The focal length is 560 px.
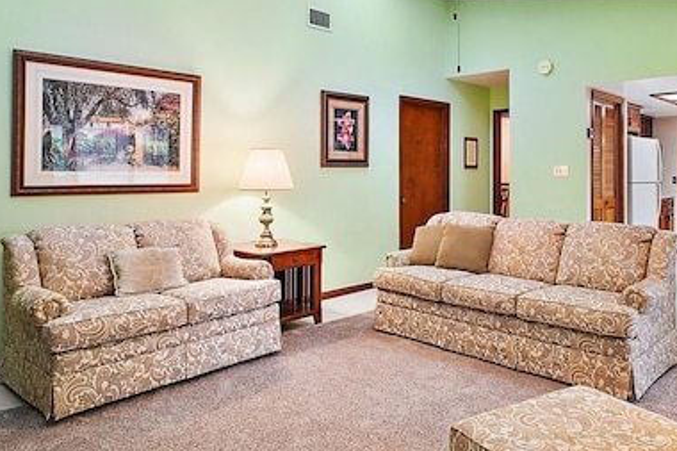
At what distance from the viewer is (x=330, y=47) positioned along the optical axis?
520 cm

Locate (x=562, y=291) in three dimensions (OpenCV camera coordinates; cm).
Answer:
(139, 41, 337)

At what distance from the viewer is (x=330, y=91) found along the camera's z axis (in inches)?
206

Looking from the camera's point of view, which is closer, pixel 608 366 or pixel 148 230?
pixel 608 366

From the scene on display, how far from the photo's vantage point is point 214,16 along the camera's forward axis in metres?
4.42

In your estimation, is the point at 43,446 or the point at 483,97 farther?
the point at 483,97

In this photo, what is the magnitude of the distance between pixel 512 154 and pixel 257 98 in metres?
2.76

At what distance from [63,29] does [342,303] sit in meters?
3.09

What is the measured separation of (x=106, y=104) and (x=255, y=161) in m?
1.09

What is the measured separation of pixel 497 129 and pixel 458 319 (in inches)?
159

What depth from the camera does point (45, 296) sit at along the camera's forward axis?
3049 millimetres

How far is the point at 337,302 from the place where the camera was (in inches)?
210

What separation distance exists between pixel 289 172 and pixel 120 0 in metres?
1.78

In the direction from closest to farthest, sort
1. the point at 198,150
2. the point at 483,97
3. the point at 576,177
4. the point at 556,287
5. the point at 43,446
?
the point at 43,446, the point at 556,287, the point at 198,150, the point at 576,177, the point at 483,97

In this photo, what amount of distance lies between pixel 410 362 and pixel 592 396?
1.71 meters

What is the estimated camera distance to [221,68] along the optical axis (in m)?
4.51

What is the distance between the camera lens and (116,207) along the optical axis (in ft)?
13.5

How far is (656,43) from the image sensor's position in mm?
4650

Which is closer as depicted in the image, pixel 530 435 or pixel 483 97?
pixel 530 435

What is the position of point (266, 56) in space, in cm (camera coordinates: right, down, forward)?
(-60, -146, 476)

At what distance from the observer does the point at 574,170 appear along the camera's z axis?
17.4 feet

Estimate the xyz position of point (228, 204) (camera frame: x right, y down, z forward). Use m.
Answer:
(-0.87, -0.19, 4.68)

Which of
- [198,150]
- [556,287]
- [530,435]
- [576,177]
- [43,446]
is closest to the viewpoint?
[530,435]
